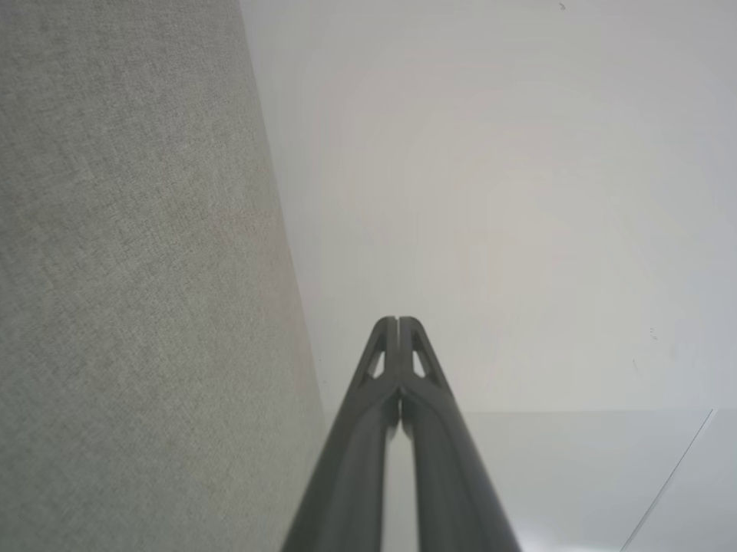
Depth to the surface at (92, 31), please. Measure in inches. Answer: 6.1 in
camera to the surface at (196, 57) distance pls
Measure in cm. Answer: 22.6 cm
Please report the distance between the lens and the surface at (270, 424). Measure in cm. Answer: 30.5 cm
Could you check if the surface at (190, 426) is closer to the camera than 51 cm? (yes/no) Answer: yes
